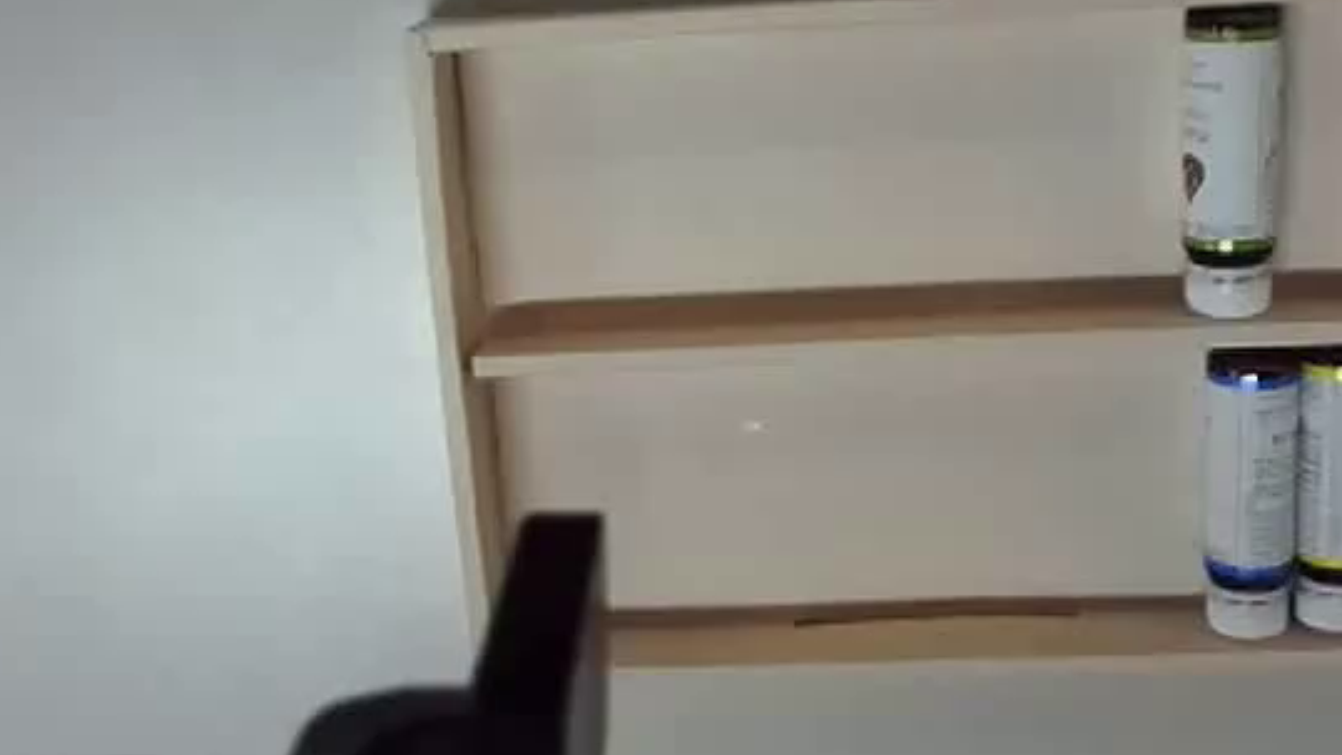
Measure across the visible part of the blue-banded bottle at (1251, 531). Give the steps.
Physical size ≈ 8.0 cm
Edge pixels: (1251, 352), (1251, 639)
Apparent size = 639 - 352 = 287 px
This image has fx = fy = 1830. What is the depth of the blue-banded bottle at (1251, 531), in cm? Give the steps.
Depth = focal length × physical size / apparent size = 1830 × 8.0 / 287 = 51.0 cm
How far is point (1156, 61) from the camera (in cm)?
46.9
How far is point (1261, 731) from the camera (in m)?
0.532
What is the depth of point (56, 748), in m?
0.539
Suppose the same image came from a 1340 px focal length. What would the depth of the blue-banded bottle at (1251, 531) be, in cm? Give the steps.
Depth = focal length × physical size / apparent size = 1340 × 8.0 / 287 = 37.4 cm
